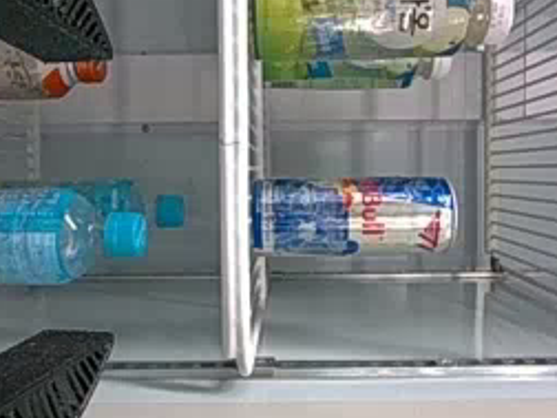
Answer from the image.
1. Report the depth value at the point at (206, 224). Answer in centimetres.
Looks like 61.5 centimetres.
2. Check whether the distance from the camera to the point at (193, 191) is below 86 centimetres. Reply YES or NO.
YES
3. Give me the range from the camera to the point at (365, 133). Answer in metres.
It's 0.606 metres away.
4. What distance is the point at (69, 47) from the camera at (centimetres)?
The point at (69, 47) sits about 16.3 centimetres away.
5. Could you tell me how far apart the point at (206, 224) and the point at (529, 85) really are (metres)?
roughly 0.399 metres
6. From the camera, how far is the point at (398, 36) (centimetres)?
I'd estimate 31.2 centimetres.
